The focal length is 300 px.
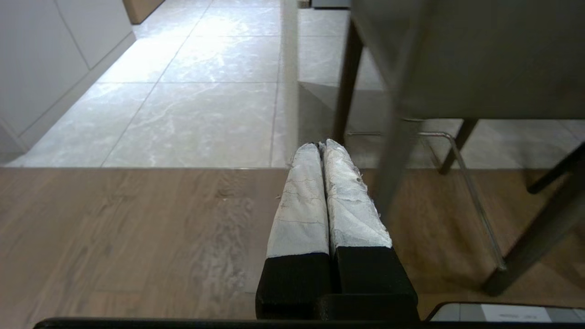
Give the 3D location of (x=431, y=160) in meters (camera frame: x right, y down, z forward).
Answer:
(0.504, -0.027, 1.078)

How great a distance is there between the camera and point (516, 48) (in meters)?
0.304

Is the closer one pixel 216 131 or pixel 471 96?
pixel 471 96

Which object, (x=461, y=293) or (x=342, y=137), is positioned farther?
(x=342, y=137)

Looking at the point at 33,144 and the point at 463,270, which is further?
the point at 33,144

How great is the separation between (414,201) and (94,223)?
98.9 centimetres

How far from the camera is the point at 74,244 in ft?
2.717

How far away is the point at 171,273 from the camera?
2.537 ft

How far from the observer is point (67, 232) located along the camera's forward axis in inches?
33.59

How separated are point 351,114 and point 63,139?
45.64 inches

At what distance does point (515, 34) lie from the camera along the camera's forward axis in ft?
0.966

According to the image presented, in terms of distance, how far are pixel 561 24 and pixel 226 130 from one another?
1.046 m

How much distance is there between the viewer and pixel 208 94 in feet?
4.511

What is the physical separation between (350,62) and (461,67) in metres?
0.462

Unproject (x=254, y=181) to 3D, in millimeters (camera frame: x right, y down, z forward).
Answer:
(-133, 47, 995)

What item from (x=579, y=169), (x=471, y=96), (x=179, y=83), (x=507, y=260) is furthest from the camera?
(x=179, y=83)

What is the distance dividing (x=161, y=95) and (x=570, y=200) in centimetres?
144.7

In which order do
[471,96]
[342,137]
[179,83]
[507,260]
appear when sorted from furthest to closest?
[179,83]
[342,137]
[507,260]
[471,96]

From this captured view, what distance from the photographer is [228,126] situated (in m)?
1.201

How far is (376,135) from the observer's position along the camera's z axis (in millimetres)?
1168

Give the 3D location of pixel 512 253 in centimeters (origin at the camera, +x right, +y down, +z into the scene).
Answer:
(47.7, 18.9, 63.7)

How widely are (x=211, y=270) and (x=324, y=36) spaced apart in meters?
1.594

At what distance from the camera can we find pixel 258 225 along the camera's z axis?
879mm
